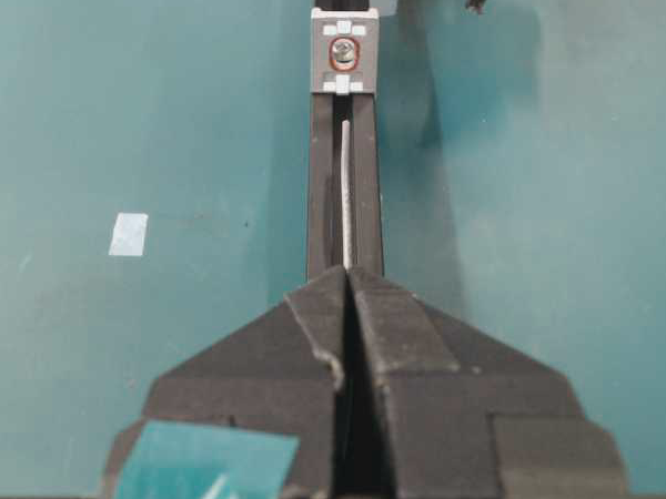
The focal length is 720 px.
If I'm looking through this camera, how far away is the spot at x=508, y=7?

12 in

Which one is closer up, the spot at x=402, y=54 or the spot at x=644, y=394?

the spot at x=644, y=394

Can you tell if the spot at x=639, y=60 is more than 5.8 in away from the camera? Answer yes or no.

yes

What is the distance between the camera and the spot at x=273, y=191?

10 in

Q: distance between the spot at x=273, y=191 and the spot at x=402, y=54?

4 in

Straight-line distance, the spot at x=367, y=82 to the spot at x=508, y=7?

5 in

What depth would a depth sensor at the camera report for the spot at x=651, y=415?

8 in

The spot at x=651, y=415 from the spot at x=639, y=60, distance?

6 in

